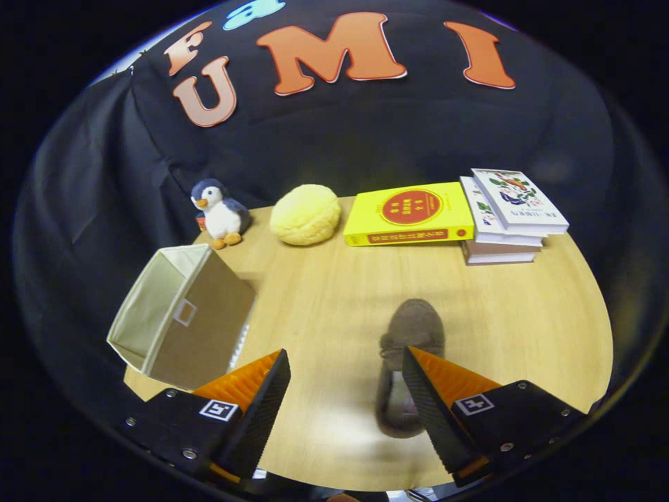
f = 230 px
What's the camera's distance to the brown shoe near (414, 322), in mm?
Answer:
Its depth is about 247 mm.
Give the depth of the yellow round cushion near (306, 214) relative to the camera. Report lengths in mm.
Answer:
Looks like 464 mm.
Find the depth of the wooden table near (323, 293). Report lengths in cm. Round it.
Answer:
42 cm.
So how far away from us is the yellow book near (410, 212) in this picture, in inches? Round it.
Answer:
Depth: 17 in.
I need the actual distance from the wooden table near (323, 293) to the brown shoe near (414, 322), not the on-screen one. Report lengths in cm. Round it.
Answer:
About 20 cm.
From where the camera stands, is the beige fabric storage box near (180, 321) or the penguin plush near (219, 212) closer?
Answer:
The beige fabric storage box is closest.
